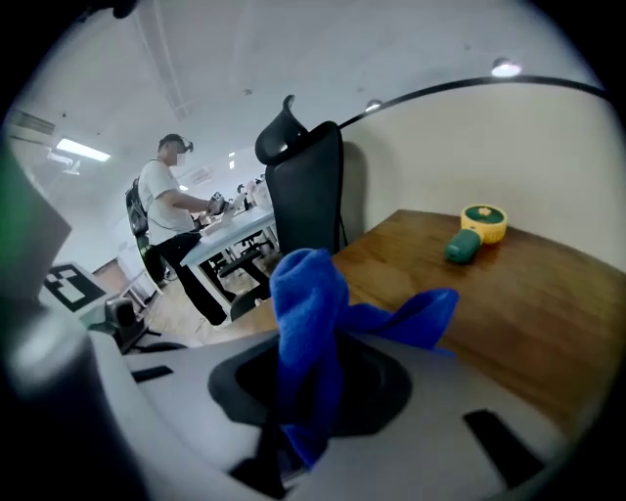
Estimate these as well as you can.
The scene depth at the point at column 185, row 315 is 158.3 cm.
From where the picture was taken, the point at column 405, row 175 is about 30.6 cm away.
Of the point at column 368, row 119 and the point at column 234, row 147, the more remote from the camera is the point at column 234, row 147.
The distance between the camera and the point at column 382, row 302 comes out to 16.1 cm.
